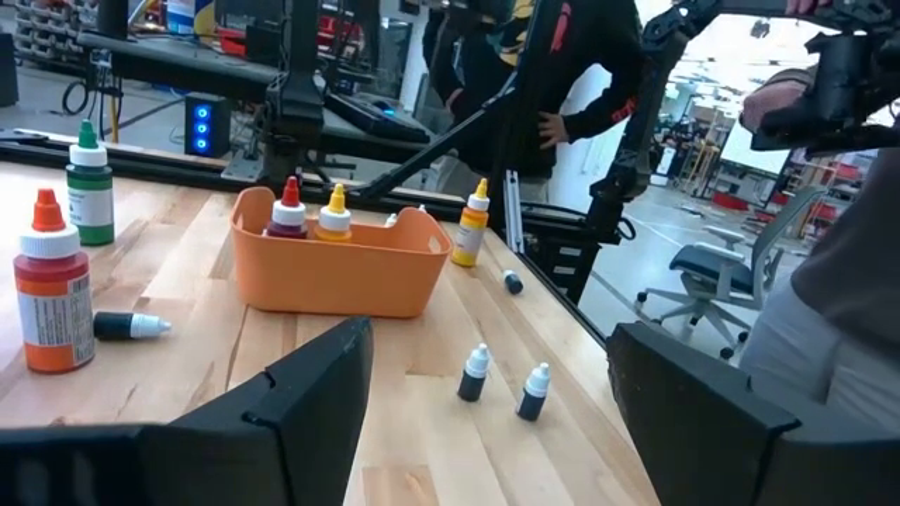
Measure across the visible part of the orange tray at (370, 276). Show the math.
Actual size ≈ 18.7 cm
Edge pixels: (234, 244), (439, 273)
Apparent size = √((439 - 234)² + (273 - 244)²) = 207 px
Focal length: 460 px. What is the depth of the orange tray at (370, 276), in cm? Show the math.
Depth = focal length · actual size / apparent size = 460 · 18.7 / 207 = 41.6 cm
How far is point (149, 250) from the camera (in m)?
0.480
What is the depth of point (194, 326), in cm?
39.0
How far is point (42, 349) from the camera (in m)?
0.301
